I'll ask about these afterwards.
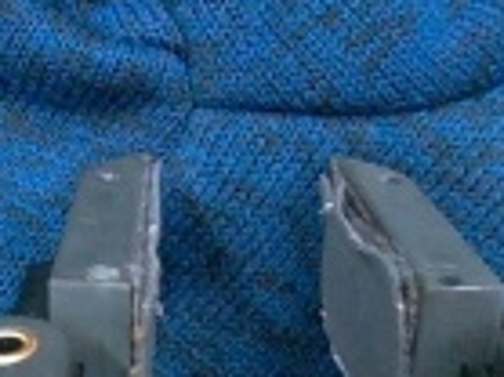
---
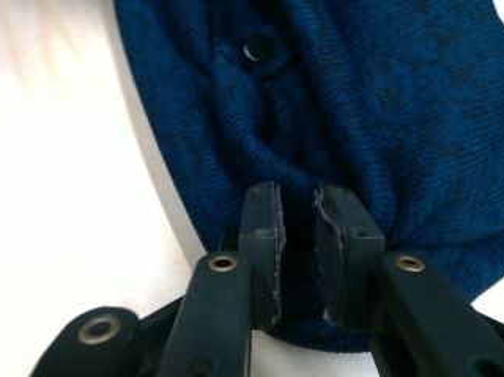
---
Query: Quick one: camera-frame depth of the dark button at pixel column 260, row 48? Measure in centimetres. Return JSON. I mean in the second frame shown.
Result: {"value_cm": 11.5}
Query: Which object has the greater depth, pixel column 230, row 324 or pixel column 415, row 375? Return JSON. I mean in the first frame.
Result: {"value": "pixel column 230, row 324"}
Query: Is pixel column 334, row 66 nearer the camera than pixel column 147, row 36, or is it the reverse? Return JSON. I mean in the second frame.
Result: {"value": "pixel column 334, row 66"}
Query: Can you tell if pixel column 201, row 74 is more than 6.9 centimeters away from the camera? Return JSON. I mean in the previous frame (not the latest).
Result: {"value": true}
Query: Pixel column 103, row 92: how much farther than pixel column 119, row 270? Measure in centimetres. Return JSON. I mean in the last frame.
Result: {"value_cm": 2.4}
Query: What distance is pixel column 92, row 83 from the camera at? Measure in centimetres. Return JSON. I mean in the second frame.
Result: {"value_cm": 14.2}
